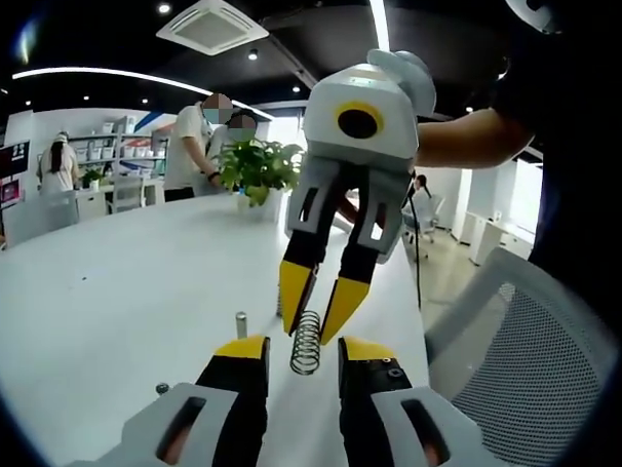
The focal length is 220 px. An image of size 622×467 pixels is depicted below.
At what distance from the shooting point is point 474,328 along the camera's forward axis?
200mm

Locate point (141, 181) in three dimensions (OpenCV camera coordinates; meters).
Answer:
(-2.138, -0.675, 2.066)

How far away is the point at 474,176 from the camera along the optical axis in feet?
11.518

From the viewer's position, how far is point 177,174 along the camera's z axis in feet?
3.906

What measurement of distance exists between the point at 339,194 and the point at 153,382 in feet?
0.844

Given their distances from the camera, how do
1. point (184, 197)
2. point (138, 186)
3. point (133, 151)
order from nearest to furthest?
1. point (184, 197)
2. point (138, 186)
3. point (133, 151)

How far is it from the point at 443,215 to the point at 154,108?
280.98 inches

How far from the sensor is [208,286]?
33.6cm

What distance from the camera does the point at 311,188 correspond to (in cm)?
15.4

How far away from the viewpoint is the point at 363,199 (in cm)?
14.9

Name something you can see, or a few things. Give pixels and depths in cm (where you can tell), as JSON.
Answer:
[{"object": "short metal pin", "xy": [241, 323], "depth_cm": 19.8}, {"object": "mesh-backed office chair", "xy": [519, 363]}, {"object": "potted plant", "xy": [255, 169], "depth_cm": 72.2}]

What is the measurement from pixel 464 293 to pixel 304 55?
3.944 m

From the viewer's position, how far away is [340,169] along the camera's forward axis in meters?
0.154

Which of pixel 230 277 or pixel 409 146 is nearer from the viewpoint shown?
pixel 409 146

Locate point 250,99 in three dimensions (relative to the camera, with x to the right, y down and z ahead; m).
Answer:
(-1.475, -3.349, 4.504)

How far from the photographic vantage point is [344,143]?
133 mm

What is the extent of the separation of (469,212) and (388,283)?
14.668 feet

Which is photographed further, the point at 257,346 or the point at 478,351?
the point at 478,351
